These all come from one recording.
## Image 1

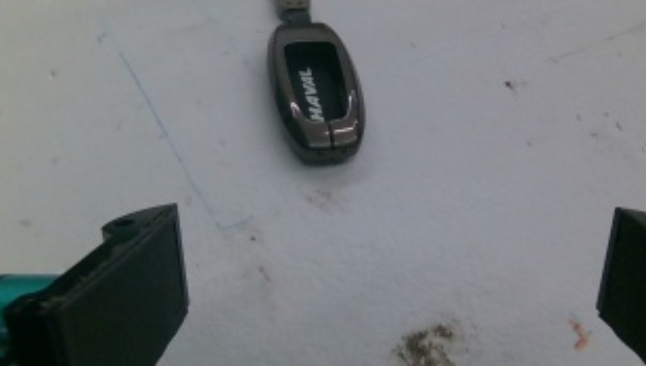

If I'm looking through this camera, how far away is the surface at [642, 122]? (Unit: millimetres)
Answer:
227 millimetres
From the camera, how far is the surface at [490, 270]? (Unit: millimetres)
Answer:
168 millimetres
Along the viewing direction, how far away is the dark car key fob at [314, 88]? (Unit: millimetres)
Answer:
208 millimetres
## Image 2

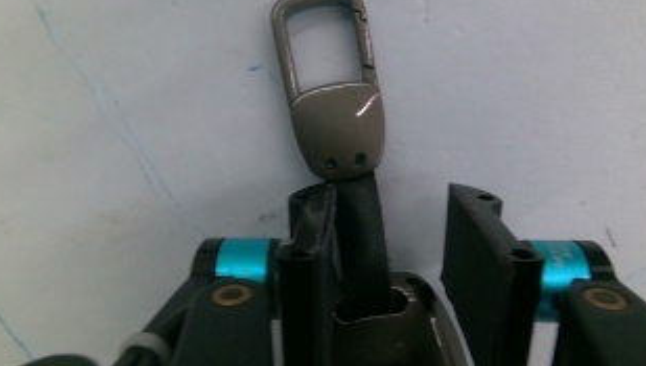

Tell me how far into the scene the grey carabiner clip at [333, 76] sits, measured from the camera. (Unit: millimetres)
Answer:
108 millimetres
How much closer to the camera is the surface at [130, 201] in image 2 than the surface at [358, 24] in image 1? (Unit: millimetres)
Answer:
158 millimetres
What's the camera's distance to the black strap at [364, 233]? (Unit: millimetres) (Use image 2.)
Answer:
89 millimetres
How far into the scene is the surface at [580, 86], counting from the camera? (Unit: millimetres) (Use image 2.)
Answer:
106 millimetres
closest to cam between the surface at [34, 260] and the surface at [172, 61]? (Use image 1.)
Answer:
The surface at [34, 260]
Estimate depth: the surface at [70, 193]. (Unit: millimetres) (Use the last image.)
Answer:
113 millimetres
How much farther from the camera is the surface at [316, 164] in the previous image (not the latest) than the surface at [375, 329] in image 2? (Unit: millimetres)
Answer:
112 millimetres
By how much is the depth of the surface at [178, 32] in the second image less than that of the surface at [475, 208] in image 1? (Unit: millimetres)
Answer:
79 millimetres
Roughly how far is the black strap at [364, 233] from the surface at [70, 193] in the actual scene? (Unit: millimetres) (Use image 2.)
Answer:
74 millimetres
